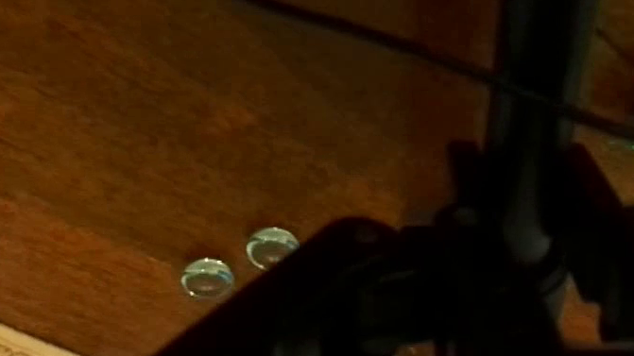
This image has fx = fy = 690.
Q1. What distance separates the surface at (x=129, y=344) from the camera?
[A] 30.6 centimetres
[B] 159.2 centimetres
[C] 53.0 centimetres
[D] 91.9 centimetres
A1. [A] 30.6 centimetres

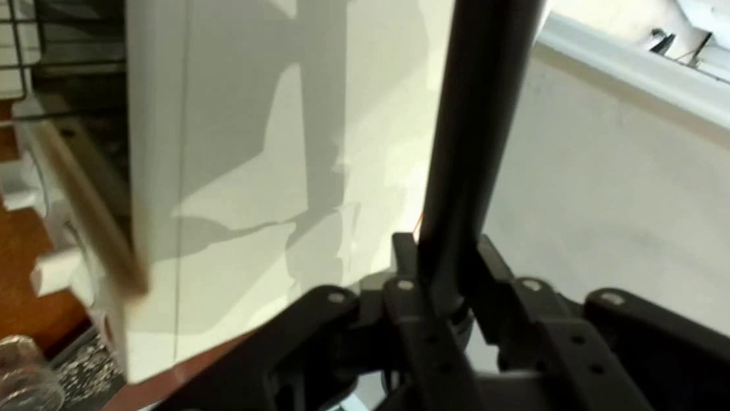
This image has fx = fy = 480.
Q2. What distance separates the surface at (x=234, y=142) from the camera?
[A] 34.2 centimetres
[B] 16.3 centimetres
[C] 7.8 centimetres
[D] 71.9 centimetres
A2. [B] 16.3 centimetres

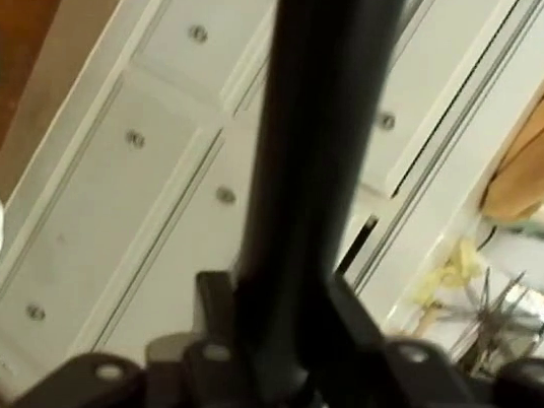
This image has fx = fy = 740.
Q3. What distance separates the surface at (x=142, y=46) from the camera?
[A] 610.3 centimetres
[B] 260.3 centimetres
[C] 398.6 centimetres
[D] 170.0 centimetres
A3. [D] 170.0 centimetres

